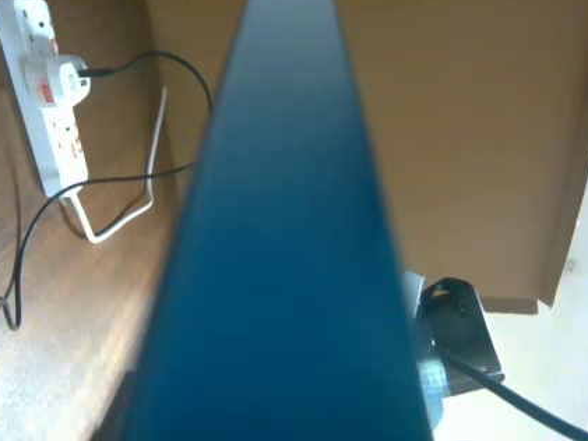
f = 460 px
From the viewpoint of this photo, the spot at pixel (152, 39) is 32 inches away.
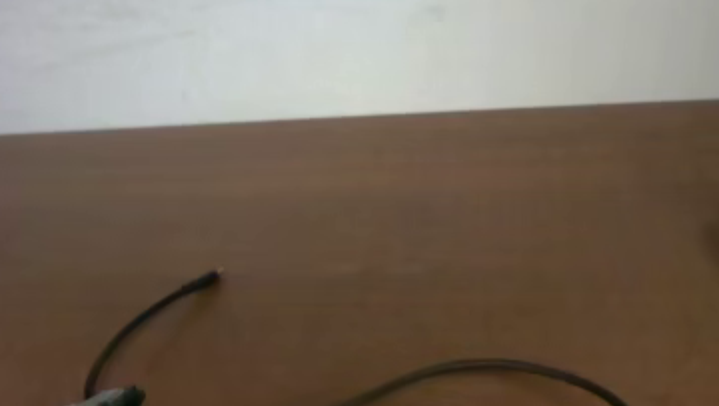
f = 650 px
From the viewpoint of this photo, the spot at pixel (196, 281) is 17 inches away.
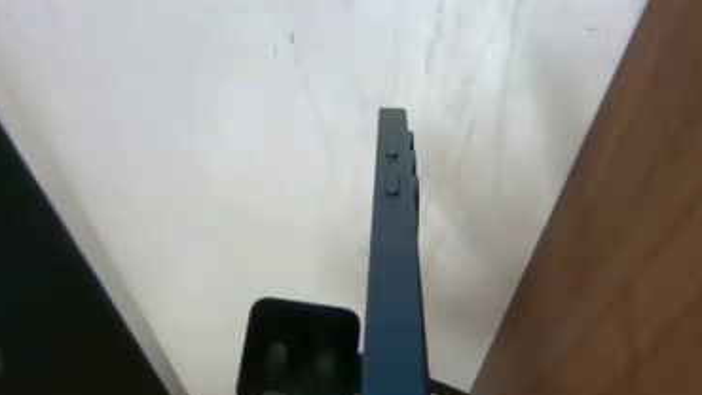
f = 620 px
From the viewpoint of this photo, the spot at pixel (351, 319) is 9 inches away.
